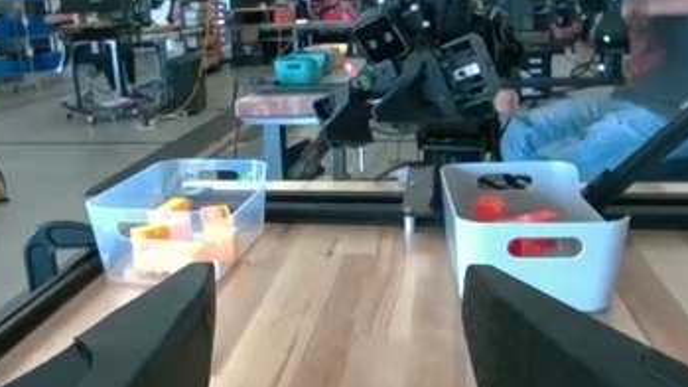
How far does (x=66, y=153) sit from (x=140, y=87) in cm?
74.4

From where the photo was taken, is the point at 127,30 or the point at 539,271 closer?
the point at 539,271

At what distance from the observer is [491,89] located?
1.769 ft

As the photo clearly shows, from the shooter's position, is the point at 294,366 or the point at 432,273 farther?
the point at 432,273

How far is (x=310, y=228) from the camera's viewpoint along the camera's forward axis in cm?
74.4

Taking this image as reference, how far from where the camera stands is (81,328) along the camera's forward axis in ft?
1.731

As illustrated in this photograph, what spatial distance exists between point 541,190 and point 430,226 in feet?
0.415

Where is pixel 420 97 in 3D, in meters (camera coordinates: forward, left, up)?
(0.587, -0.068, 0.087)

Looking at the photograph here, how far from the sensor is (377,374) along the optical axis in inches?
17.78

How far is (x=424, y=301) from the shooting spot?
0.558m

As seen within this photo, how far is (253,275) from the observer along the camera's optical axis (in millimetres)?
618

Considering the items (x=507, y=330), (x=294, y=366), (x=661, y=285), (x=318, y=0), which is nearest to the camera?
(x=507, y=330)

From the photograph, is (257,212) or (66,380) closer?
(66,380)

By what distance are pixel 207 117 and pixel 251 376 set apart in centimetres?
423.1

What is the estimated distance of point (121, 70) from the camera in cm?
465.8

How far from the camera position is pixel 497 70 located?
1.889 feet

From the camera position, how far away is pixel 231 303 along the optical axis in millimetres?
562

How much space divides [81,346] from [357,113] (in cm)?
53.9

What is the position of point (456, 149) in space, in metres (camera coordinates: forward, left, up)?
(0.720, -0.123, 0.049)

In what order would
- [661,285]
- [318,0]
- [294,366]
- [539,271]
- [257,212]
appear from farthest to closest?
[318,0] > [257,212] > [661,285] > [539,271] > [294,366]

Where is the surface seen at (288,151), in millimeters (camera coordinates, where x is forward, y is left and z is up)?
(1999, 177, 134)

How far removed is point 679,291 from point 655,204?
0.189m

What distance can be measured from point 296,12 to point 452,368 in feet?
13.849
